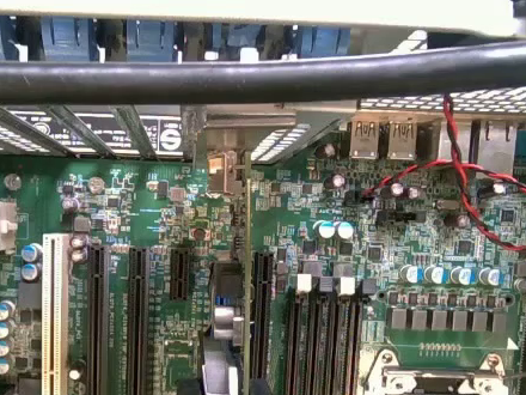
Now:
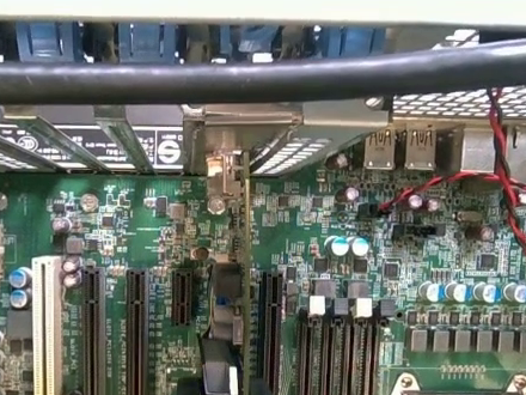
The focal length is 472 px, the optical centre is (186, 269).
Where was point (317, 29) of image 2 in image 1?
[295, 28]
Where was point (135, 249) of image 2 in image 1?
[138, 229]
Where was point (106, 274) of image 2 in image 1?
[111, 251]
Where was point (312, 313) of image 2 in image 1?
[300, 290]
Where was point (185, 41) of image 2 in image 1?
[183, 36]
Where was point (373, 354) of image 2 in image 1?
[356, 331]
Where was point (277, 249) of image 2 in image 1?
[269, 231]
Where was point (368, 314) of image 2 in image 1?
[351, 292]
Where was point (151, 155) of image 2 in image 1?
[154, 142]
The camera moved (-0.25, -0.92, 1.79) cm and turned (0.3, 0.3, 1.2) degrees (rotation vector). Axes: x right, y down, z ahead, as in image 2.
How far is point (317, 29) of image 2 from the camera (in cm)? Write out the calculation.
Same point in image 1: (295, 28)
Lens distortion: small
With the camera's turn undone = (295, 28) rotated by (-0.3, -0.3, -1.2) degrees = (287, 29)
Disparity in x = 287 − 317 = -30 px
Pixels from centre = 287 − 186 = 101 px
Depth = (focal length × move right − pixels from centre × move ahead) ÷ disparity = (472 × (-0.25) − 101 × 1.79) ÷ (-30) = (-118 − 180.79) ÷ (-30) = -298.79 ÷ (-30) = 10.0 cm
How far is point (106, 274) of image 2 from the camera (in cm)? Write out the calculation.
Same point in image 1: (111, 251)
Lens distortion: small
With the camera's turn undone = (111, 251) rotated by (-0.3, -0.3, -1.2) degrees = (108, 255)
Disparity in y = 255 − 274 = -19 px
Pixels from centre = 255 − 269 = -14 px
Depth = (focal length × move down − pixels from centre × move ahead) ÷ disparity = (472 × (-0.92) − (-14) × 1.79) ÷ (-19) = (-434.24 − (-25.06)) ÷ (-19) = -409.18 ÷ (-19) = 21.5 cm
